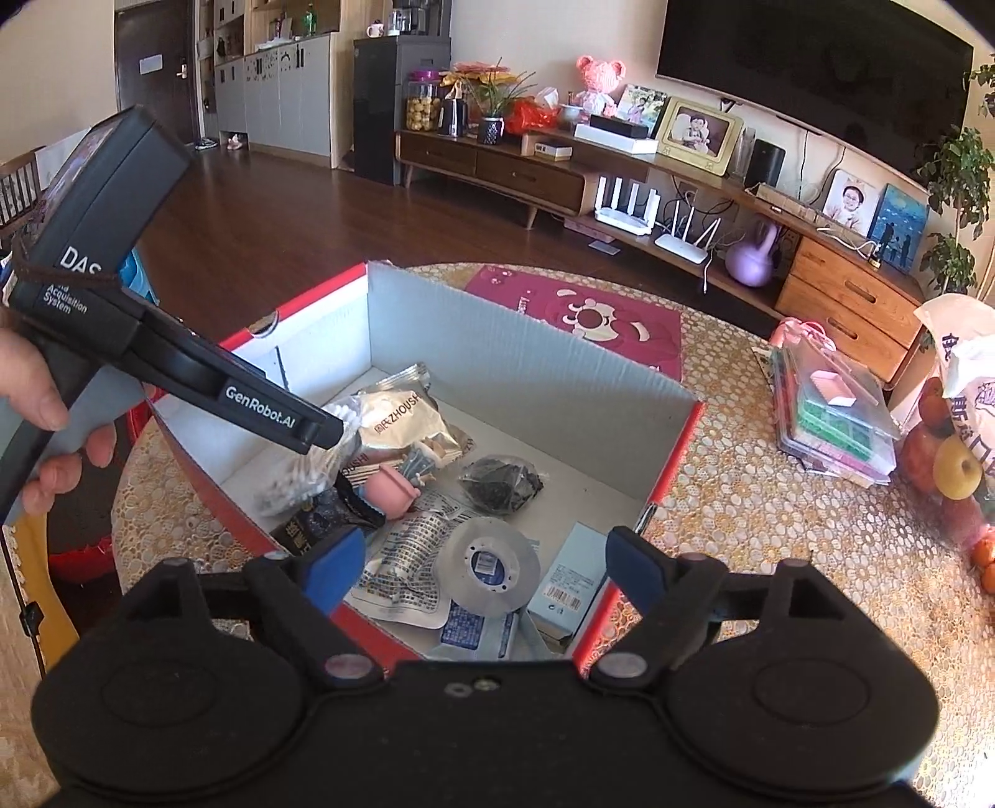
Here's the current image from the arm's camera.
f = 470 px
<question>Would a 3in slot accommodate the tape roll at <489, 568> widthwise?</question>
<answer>yes</answer>
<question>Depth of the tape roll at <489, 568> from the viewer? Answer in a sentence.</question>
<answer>The tape roll at <489, 568> appears at a camera distance of 10.8in.</answer>
